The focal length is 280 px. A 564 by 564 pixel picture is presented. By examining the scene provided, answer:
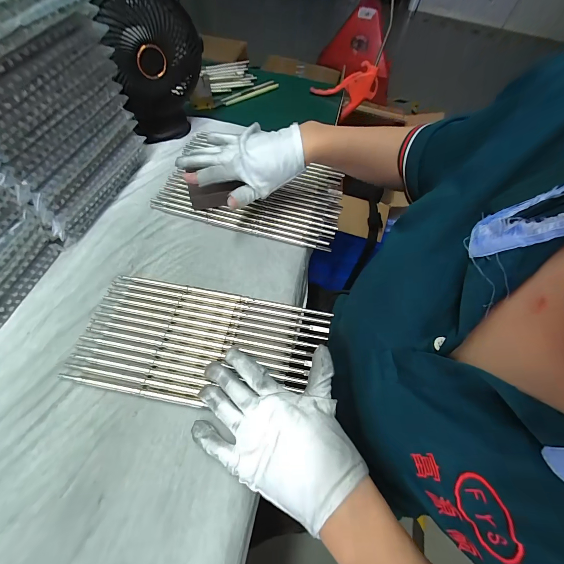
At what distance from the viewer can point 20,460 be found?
24.9 cm

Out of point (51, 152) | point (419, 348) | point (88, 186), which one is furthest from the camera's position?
point (88, 186)

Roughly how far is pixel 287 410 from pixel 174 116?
0.489m

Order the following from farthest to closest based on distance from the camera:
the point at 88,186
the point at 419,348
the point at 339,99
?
the point at 339,99, the point at 88,186, the point at 419,348

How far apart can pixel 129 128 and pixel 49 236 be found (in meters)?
0.189

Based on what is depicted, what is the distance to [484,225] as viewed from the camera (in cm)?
17.2

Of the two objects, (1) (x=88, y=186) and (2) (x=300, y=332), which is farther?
(1) (x=88, y=186)

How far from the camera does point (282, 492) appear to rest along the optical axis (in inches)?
8.42

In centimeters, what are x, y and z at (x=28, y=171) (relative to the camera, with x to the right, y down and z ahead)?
(-26.0, -11.3, 28.5)

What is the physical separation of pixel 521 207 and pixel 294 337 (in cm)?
22.2

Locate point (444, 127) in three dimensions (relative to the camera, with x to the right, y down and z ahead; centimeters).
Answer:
(19.0, -18.1, 32.4)

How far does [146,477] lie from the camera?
9.79 inches

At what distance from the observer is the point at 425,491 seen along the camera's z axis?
199 millimetres

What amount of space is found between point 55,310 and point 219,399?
0.225 m

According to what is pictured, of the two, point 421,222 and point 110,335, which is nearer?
point 421,222

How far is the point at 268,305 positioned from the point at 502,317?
219 millimetres

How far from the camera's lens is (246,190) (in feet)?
1.108

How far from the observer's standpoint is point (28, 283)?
1.087ft

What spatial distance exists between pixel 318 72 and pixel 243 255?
1.372m

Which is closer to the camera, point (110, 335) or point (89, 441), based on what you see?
point (89, 441)

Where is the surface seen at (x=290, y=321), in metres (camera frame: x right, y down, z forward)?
(0.009, 0.045, 0.320)

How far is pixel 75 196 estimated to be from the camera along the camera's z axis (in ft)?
1.127

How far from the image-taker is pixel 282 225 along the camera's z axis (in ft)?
1.276
